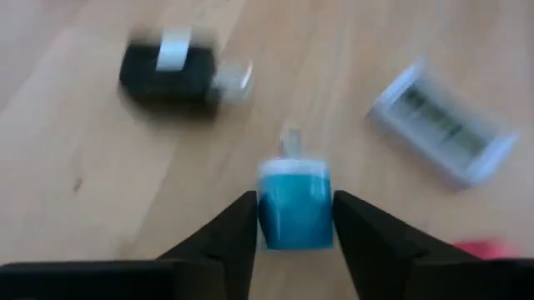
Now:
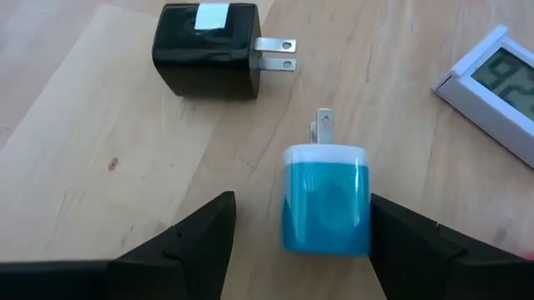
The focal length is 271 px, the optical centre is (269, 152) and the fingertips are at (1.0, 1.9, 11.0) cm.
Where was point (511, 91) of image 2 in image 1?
[421, 118]
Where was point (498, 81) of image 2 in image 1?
[411, 110]
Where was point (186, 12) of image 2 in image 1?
[148, 53]
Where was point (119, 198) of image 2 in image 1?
[84, 213]
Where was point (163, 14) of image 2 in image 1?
[127, 52]
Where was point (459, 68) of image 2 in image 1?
[383, 98]
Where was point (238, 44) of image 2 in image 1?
[198, 81]
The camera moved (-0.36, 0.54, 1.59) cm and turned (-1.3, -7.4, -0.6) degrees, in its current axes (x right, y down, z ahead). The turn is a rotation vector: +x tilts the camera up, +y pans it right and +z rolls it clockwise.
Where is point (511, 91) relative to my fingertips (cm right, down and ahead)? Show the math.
Same point in image 1: (421, 118)
Lens distortion: small
Without the rotation = (421, 118) rotated by (1.3, 7.4, 0.6) degrees = (472, 110)
Parallax in x = 472 − 511 = -39 px
Pixels from centre = 472 − 269 = 203 px
Depth = (focal length × move right − pixels from centre × move ahead) / parallax = (271 × (-0.36) − 203 × 1.59) / (-39) = (-97.56 − 322.77) / (-39) = -420.33 / (-39) = 10.8 cm
Right of the camera ≈ 9.8 cm
Down from the camera ≈ -2.5 cm
From the fingertips = (right, down, depth) − fingertips = (9.8, -2.5, 10.8) − (1.0, 1.9, 11.0) = (8.8, -4.4, -0.2) cm
Between the fingers? no
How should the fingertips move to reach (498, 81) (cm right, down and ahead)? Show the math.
Same point in image 1: (411, 110)
Lens distortion: small
Without the rotation = (411, 110) rotated by (1.3, 7.4, 0.6) degrees = (460, 102)
Parallax in x = 460 − 498 = -38 px
Pixels from centre = 460 − 269 = 191 px
Depth = (focal length × move right − pixels from centre × move ahead) / parallax = (271 × (-0.36) − 191 × 1.59) / (-38) = (-97.56 − 303.69) / (-38) = -401.25 / (-38) = 10.6 cm
Right of the camera = (x − centre x) × depth / focal length = (498 − 269) × 10.6 / 271 = 9.0 cm
Down from the camera = (y − centre y) × depth / focal length = (81 − 152) × 10.6 / 271 = -2.8 cm
From the fingertips = (right, down, depth) − fingertips = (9.0, -2.8, 10.6) − (1.0, 1.9, 11.0) = (8.0, -4.7, -0.4) cm
Between the fingers? no
